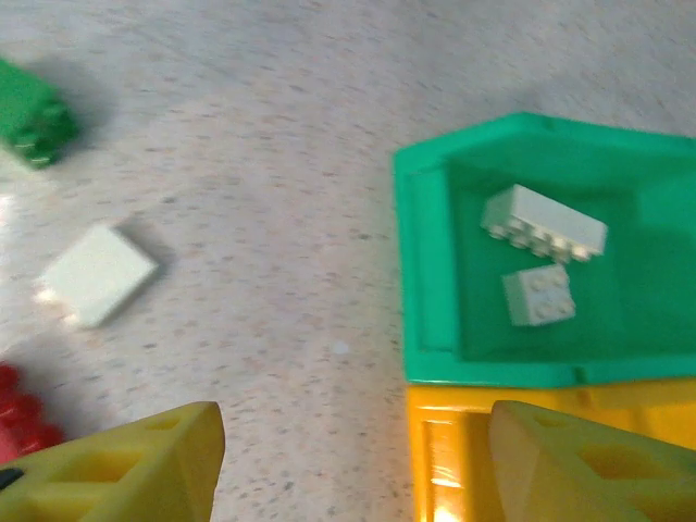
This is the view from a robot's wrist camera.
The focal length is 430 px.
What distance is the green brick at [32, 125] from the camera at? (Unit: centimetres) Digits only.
18.0

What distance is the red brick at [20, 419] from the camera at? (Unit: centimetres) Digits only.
16.7

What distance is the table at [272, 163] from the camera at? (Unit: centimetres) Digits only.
23.5

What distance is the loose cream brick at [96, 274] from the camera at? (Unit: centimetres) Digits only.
18.8

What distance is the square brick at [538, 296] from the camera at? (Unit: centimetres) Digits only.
24.6

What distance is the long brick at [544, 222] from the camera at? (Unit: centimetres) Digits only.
24.0

